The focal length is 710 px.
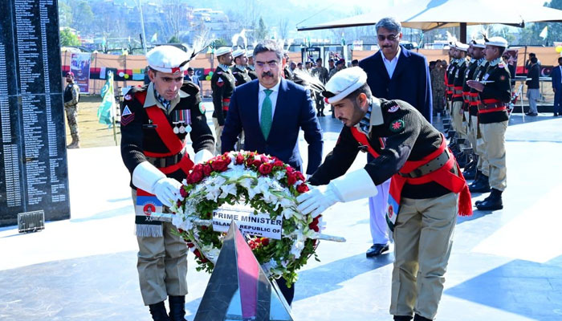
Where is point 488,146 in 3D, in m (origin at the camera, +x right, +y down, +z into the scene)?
(2.59, -0.18, 8.87)

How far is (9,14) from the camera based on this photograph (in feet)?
25.6

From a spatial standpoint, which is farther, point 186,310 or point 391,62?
point 391,62

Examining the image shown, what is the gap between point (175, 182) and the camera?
4008mm

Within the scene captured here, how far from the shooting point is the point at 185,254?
494 centimetres

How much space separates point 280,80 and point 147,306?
2.00 metres

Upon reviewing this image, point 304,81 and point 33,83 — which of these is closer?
point 304,81

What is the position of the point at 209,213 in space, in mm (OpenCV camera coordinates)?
(-387, 287, 3820)

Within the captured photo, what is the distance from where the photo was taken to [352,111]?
159 inches

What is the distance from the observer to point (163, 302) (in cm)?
479

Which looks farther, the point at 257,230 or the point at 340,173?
the point at 340,173

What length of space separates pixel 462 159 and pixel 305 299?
678cm

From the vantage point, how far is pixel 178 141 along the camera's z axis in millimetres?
4746

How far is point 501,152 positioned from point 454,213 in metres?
4.66

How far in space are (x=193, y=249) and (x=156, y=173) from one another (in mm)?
483

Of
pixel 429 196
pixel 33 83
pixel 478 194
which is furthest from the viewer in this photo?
pixel 478 194

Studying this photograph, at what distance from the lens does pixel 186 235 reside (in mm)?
3916

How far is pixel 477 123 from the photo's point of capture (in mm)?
9516

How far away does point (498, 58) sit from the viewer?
29.2ft

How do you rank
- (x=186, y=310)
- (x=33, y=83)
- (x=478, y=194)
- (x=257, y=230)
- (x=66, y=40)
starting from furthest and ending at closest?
(x=66, y=40)
(x=478, y=194)
(x=33, y=83)
(x=186, y=310)
(x=257, y=230)

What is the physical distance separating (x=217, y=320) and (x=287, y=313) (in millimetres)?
347

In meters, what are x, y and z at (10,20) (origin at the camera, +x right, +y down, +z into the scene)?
(-2.98, -1.54, 7.82)

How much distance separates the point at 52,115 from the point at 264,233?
522 centimetres
